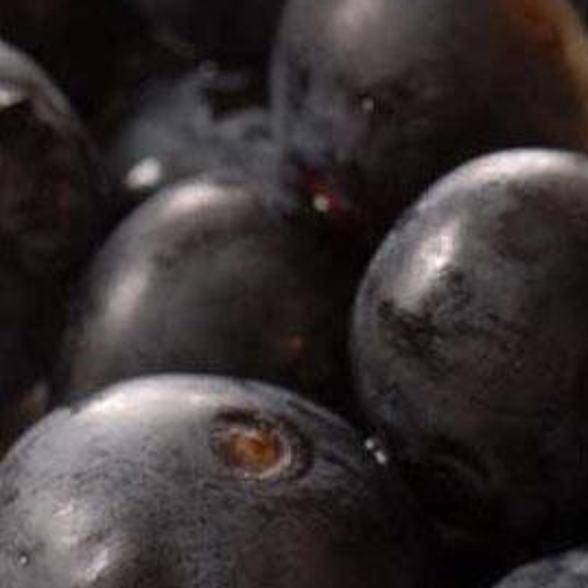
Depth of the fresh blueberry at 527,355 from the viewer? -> around 16.9 centimeters
